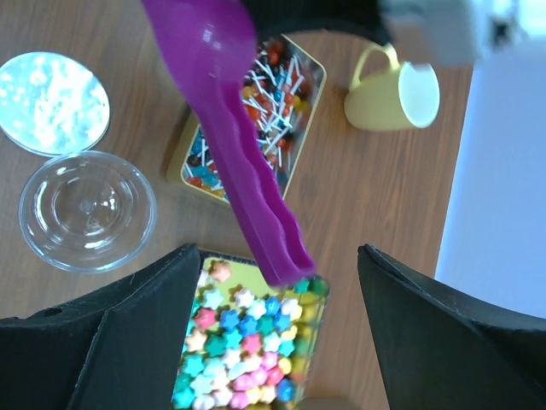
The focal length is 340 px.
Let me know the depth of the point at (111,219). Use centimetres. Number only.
31.8
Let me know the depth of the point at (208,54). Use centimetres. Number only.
17.4
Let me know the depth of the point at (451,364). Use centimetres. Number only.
7.0
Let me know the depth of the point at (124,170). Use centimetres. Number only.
32.0
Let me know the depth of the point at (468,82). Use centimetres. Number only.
65.1
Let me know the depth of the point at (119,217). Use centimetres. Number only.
32.2
